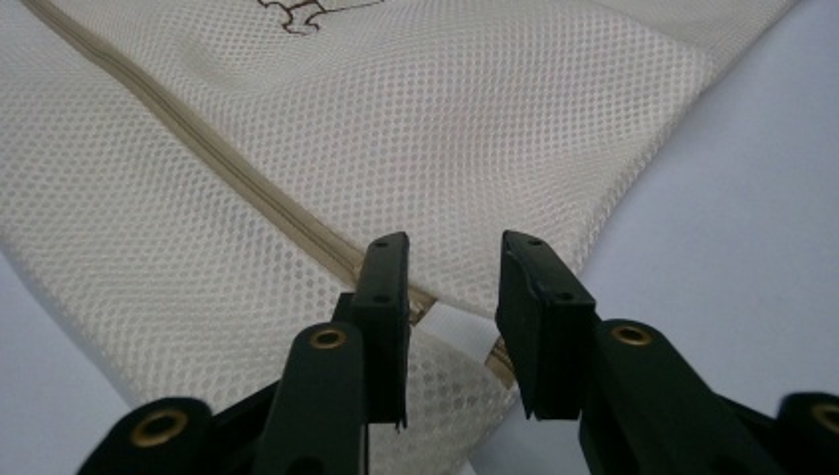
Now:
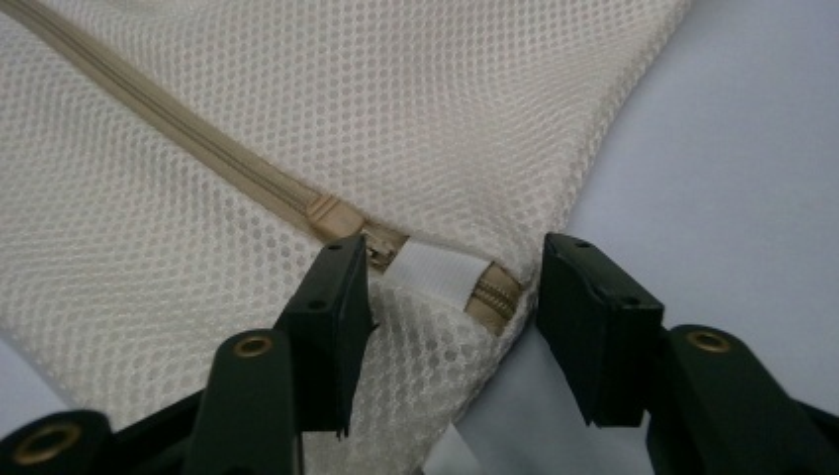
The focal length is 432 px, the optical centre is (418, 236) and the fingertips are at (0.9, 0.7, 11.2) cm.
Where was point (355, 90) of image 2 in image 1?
[399, 169]
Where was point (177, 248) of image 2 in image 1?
[238, 288]
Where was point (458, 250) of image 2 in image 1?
[479, 314]
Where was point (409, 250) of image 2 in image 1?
[437, 309]
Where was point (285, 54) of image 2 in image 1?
[344, 134]
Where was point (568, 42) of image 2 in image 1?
[576, 144]
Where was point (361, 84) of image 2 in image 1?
[404, 164]
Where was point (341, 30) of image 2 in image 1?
[392, 119]
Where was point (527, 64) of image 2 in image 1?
[541, 158]
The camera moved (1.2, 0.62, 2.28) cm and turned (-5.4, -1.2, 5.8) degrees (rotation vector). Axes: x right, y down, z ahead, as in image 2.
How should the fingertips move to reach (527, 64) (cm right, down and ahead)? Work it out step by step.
Same point in image 1: (541, 158)
Lens distortion: small
With the camera's turn undone = (541, 158) rotated by (5.4, 1.2, -5.8) degrees = (543, 102)
Disparity in y = 102 − 64 = 38 px
Pixels from centre = 102 − 236 = -134 px
Depth = (focal length × move down − pixels from centre × move ahead) / disparity = (432 × 0.62 − (-134) × 2.28) / 38 = (267.84 − (-305.52)) / 38 = 573.36 / 38 = 15.1 cm
Right of the camera = (x − centre x) × depth / focal length = (527 − 418) × 15.1 / 432 = 3.8 cm
Down from the camera = (y − centre y) × depth / focal length = (64 − 236) × 15.1 / 432 = -6.0 cm
Offset = (right, down, depth) − fingertips = (3.8, -6.0, 15.1) − (0.9, 0.7, 11.2) = (2.9, -6.7, 3.9) cm
Would the fingertips close on that exact spot? no
